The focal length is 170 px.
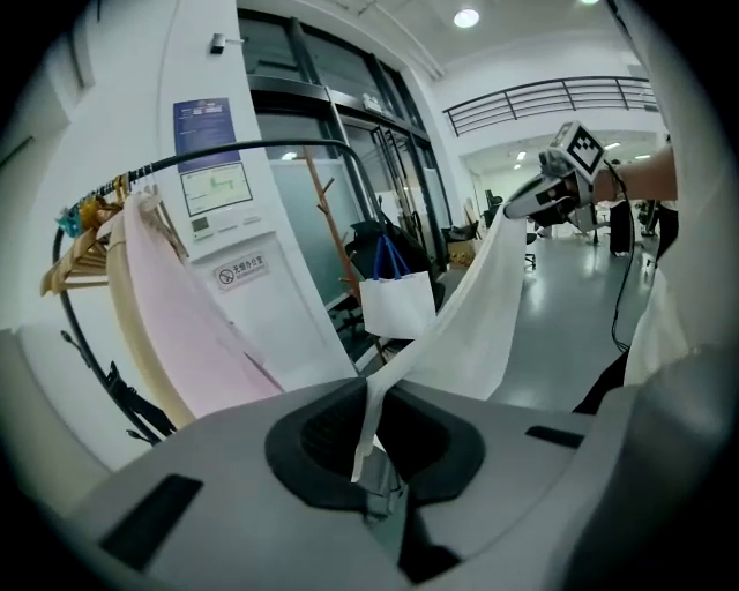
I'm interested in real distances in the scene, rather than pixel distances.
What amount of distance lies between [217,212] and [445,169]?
3.971m

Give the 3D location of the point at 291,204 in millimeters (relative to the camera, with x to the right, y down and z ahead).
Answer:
(-594, -669, 1183)

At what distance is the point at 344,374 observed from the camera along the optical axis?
1132 millimetres

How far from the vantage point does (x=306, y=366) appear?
0.938m

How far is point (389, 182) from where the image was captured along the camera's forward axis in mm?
1981

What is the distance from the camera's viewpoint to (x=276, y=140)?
0.389 metres

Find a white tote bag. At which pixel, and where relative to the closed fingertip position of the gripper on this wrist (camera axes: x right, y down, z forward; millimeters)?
(395,304), offset (101, -4, 615)

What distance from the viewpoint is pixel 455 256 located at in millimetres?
3168

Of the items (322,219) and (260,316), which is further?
(322,219)

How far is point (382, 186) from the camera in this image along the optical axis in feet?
6.188

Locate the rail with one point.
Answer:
(233, 147)

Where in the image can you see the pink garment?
(174, 324)

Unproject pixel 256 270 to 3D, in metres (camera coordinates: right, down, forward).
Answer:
(-0.539, -0.104, 0.748)

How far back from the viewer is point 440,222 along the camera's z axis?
309.4cm

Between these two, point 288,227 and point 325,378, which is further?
point 325,378

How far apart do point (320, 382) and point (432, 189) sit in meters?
3.459

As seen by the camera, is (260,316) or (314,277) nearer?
(260,316)

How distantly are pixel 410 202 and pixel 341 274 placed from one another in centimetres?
151.8

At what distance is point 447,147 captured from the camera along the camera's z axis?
9.330 feet

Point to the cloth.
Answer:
[485, 301]

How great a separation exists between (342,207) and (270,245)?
0.953 metres
